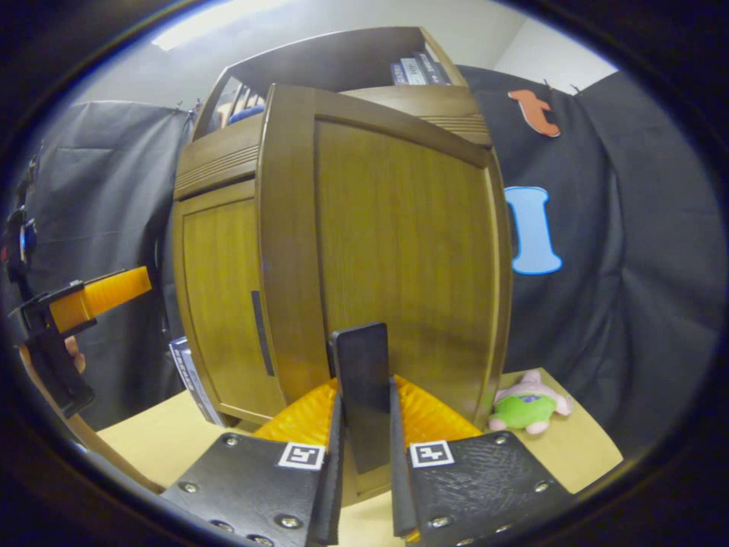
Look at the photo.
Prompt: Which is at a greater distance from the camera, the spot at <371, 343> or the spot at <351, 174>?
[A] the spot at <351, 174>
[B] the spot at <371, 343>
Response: A

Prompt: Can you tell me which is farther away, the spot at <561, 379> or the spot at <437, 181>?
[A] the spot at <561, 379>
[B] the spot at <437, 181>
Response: A

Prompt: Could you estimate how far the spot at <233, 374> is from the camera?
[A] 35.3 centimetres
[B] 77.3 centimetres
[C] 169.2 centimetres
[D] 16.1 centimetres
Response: A

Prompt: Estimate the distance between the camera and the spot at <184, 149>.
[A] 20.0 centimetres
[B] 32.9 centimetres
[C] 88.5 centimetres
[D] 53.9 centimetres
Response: B

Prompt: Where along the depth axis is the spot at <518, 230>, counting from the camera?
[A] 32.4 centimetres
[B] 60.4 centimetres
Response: B

